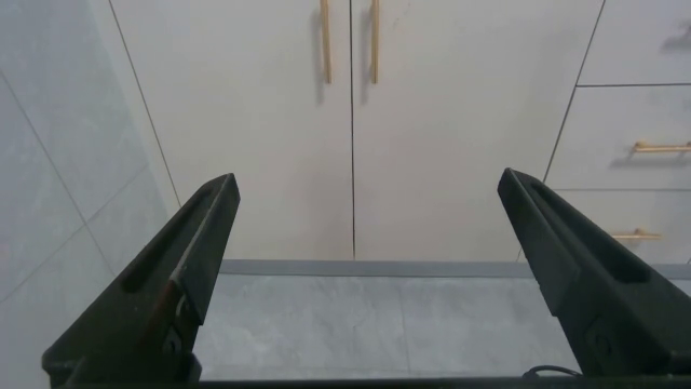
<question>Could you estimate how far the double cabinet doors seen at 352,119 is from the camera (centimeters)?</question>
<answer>I'd say 68.6 centimeters.</answer>
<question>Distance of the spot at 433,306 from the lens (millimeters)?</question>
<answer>Roughly 935 millimeters.</answer>
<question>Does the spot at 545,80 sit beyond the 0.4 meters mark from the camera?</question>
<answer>yes</answer>
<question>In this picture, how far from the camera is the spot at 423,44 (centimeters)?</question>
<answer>60.1 centimeters or so.</answer>
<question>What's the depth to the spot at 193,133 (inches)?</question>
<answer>Maybe 28.0 inches.</answer>
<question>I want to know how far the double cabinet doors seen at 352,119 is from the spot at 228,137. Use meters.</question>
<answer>The distance is about 0.256 meters.</answer>
